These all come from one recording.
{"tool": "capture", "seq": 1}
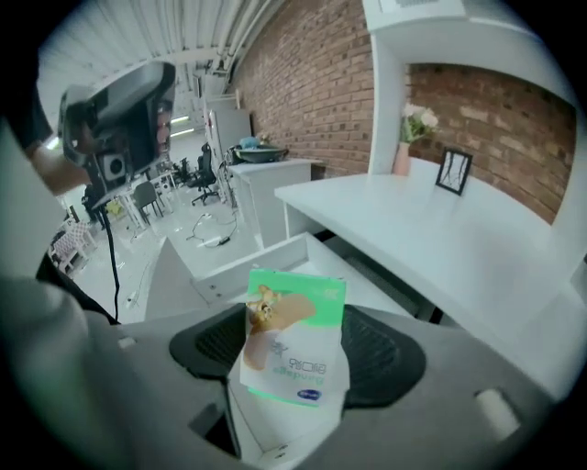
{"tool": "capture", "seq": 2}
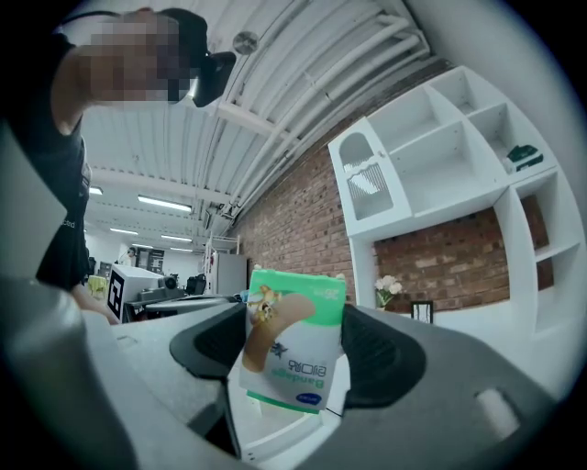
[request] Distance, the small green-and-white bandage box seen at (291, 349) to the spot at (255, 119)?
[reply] Looks like 2.143 m.
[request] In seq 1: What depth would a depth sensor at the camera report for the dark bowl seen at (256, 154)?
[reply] 0.892 m from the camera.
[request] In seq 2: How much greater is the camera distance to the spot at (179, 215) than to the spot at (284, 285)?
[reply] 3.793 m, approximately.
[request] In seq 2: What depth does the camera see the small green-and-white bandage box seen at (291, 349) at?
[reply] 0.076 m.
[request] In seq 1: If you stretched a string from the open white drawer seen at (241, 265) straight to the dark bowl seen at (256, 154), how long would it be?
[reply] Estimated: 0.906 m.
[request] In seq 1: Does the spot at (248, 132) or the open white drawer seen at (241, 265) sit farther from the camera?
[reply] The spot at (248, 132).
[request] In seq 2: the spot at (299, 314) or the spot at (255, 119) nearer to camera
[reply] The spot at (299, 314), it seems.
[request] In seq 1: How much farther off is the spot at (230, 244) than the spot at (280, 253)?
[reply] 1.095 m behind.
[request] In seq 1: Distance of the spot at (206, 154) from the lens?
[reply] Depth: 2.315 m.
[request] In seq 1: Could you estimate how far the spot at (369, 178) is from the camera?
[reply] The camera is 0.397 m from the spot at (369, 178).
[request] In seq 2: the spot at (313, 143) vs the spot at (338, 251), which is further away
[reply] The spot at (313, 143) is deeper.
